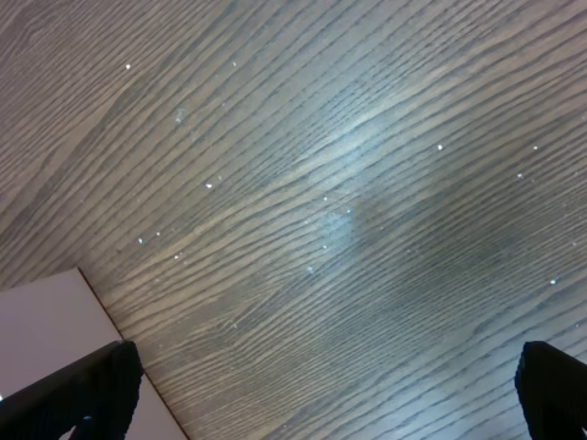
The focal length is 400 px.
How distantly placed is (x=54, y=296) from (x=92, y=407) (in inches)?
10.70

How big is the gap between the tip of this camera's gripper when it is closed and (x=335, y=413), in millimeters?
241

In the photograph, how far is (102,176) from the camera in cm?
32.9

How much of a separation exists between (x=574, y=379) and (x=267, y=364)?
0.269 metres

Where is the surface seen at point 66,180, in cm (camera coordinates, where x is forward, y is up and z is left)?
(33.8, 3.3, 18.5)

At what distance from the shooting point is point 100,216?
33.5 centimetres

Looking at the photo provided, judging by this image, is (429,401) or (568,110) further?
(429,401)

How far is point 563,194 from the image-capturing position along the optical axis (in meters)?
0.242

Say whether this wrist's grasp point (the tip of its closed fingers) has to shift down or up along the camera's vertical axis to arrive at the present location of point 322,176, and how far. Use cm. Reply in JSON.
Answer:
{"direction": "up", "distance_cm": 6.5}

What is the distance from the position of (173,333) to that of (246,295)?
0.074 m

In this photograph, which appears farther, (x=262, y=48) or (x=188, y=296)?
(x=188, y=296)

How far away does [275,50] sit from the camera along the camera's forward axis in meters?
0.279

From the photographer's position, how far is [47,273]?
35.7cm

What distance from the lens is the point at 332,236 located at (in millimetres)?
286

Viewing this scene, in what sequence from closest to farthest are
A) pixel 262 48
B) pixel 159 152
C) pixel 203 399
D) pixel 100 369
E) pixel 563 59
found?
1. pixel 100 369
2. pixel 563 59
3. pixel 262 48
4. pixel 159 152
5. pixel 203 399

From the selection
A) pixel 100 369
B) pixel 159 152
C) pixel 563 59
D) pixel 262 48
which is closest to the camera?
pixel 100 369

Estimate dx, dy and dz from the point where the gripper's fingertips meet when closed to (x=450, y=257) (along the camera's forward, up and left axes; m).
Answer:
(0.172, 0.009, -0.102)

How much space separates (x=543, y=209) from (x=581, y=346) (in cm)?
9.7

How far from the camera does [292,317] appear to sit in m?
0.303

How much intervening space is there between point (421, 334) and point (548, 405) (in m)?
0.210

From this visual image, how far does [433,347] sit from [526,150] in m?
0.149

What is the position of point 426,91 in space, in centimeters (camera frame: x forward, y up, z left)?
(25.6, 8.6, -8.8)

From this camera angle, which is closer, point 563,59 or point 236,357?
point 563,59

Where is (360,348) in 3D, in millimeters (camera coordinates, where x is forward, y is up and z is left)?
(293, -96, -50)

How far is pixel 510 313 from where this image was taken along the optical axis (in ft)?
0.856

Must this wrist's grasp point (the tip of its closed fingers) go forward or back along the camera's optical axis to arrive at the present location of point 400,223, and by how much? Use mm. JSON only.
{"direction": "forward", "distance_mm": 178}

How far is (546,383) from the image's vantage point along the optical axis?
0.078m
